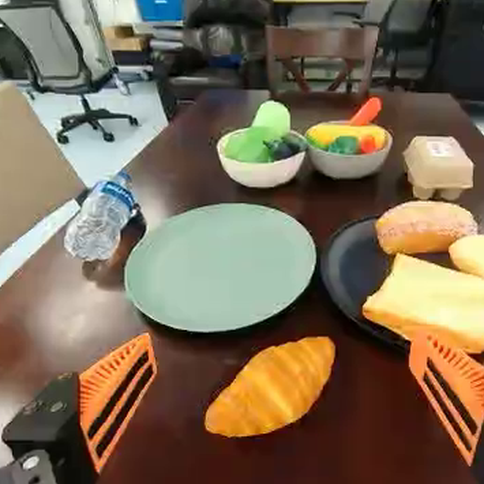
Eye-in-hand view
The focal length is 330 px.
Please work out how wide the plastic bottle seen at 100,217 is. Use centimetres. 6.4 cm
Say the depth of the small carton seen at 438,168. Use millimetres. 534 mm
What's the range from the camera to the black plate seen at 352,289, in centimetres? 41.1 cm
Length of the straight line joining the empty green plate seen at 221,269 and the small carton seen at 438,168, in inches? 15.2 in
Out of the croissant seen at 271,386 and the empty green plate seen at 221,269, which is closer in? The croissant
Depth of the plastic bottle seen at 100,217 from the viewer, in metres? 0.454 m
